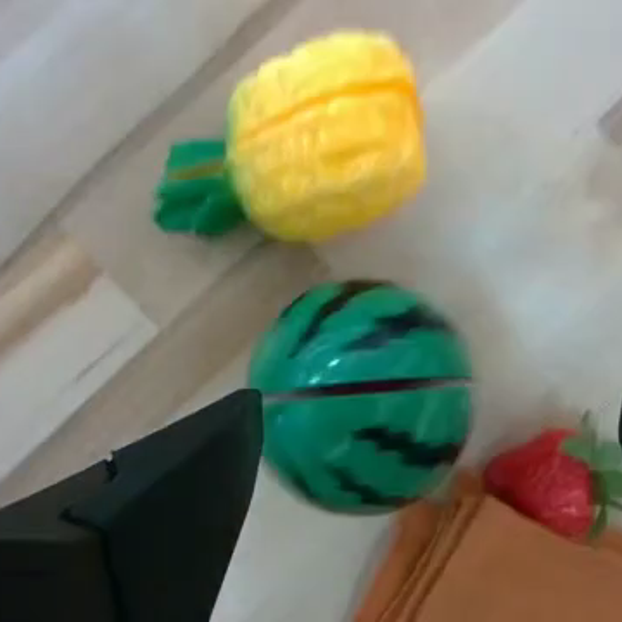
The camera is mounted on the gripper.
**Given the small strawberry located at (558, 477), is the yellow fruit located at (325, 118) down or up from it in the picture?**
Up

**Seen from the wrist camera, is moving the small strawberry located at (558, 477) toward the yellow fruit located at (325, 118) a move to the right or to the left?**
Left

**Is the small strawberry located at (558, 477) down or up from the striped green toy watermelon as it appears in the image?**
Down

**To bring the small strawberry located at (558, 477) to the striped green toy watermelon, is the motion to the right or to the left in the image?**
Left

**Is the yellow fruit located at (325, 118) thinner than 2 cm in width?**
No

